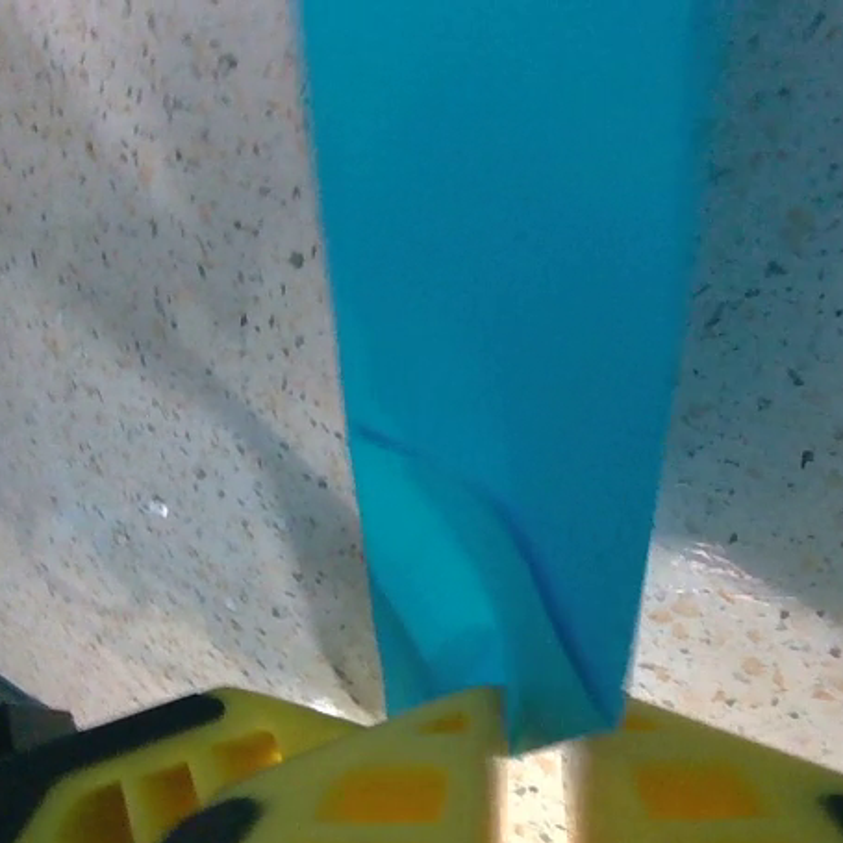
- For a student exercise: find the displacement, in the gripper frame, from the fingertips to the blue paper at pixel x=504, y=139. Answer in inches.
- 0.2 inches left, then 2.6 inches up, then 1.7 inches forward
